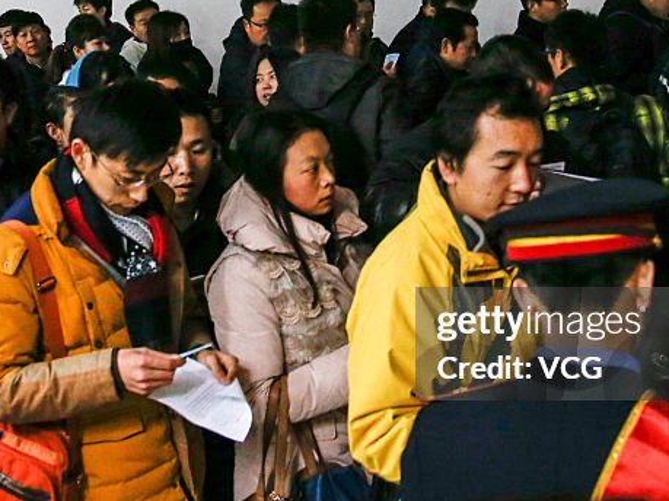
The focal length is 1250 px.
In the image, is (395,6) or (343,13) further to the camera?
(395,6)

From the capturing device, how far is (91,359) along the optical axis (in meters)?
2.44

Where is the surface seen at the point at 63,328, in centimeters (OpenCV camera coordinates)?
(-55, 16, 251)

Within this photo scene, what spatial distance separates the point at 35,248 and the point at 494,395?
110 cm

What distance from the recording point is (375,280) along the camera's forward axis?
7.43 feet

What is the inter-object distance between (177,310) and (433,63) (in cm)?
216

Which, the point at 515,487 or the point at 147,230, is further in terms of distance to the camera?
the point at 147,230

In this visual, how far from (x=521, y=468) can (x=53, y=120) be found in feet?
7.65

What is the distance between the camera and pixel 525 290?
182 centimetres

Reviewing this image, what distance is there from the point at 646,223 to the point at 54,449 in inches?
51.0

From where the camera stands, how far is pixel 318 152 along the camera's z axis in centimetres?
279

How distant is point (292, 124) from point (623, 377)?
127 cm

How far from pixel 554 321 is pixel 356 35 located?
10.3ft

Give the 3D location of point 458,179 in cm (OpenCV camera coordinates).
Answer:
(24, -14, 245)

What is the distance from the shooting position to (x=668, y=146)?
401 centimetres

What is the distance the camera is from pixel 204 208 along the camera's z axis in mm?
3386

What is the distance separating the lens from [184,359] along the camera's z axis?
2.48 meters

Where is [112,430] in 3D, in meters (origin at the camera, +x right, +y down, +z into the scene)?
(-0.46, 0.37, 2.60)

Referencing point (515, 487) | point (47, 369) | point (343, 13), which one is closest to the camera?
point (515, 487)

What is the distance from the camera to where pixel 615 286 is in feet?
5.77

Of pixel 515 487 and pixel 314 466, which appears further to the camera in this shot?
pixel 314 466

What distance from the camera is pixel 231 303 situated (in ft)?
8.80

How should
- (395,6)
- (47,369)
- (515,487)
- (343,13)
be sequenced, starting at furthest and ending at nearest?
(395,6), (343,13), (47,369), (515,487)
